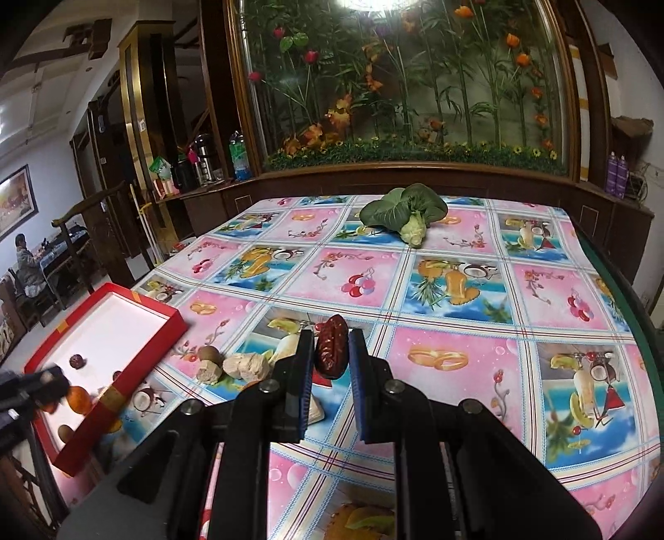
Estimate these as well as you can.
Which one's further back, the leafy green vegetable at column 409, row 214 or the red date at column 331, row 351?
It's the leafy green vegetable.
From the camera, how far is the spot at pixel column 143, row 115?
About 134.8 cm from the camera.
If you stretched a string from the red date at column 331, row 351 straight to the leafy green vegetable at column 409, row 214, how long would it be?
That's roughly 30.1 cm.
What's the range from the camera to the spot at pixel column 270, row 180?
Looks like 137.8 cm.
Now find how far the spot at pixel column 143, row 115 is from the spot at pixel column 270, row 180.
They're about 138.0 cm apart.
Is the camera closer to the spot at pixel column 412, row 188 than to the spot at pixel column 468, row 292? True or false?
false
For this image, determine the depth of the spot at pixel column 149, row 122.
The depth is 141.6 cm.
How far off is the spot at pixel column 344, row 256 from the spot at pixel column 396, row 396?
Approximately 30.7 cm.
